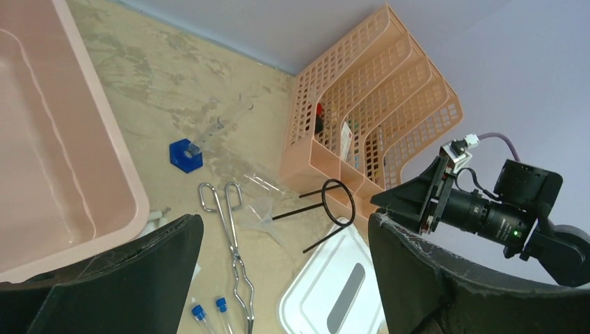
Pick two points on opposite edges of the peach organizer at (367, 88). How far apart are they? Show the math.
True size ≈ 35.5 cm
Opposite edges: (307, 68), (410, 159)
Size in pixels = sqrt((410 - 307)^2 + (159 - 68)^2) = 137 px
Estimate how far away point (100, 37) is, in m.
0.440
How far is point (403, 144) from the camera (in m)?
0.796
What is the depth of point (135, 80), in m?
0.454
